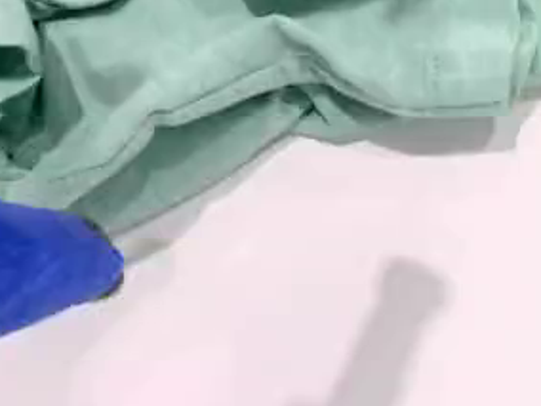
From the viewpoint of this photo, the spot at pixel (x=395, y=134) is 19 cm away.
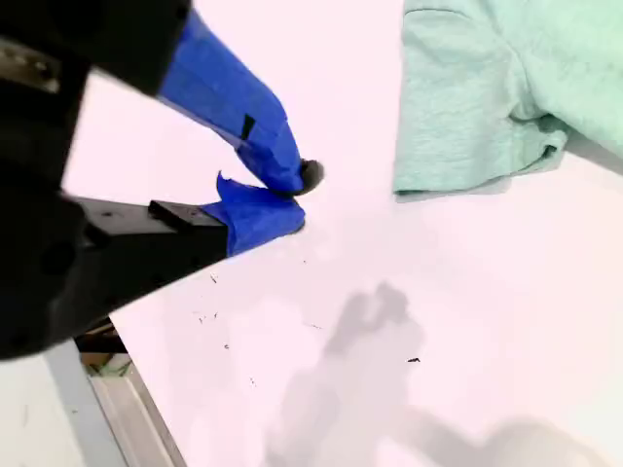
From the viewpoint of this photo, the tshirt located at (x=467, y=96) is 16 cm away.
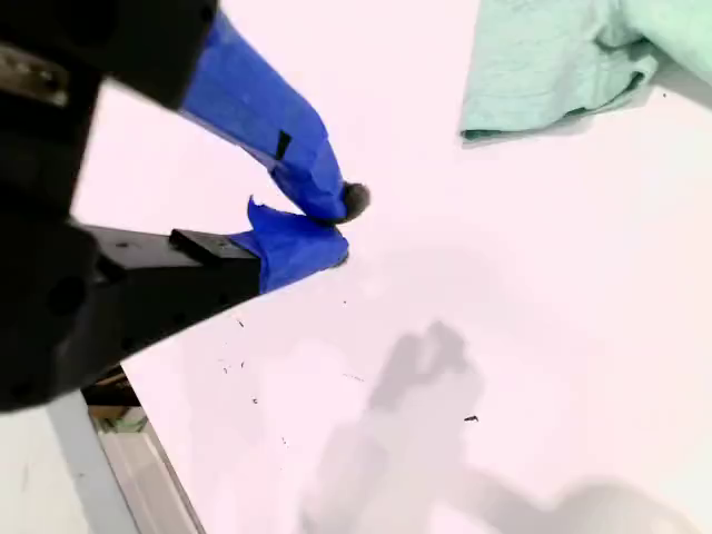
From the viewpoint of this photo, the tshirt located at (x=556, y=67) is 15 cm away.
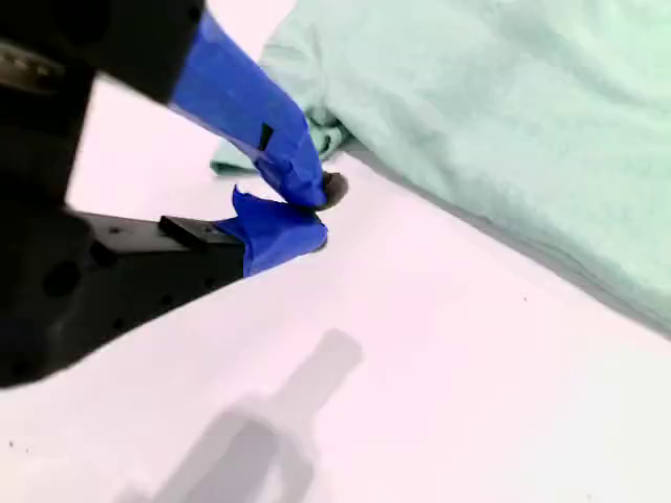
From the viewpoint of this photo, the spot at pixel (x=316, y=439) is 13 cm away.
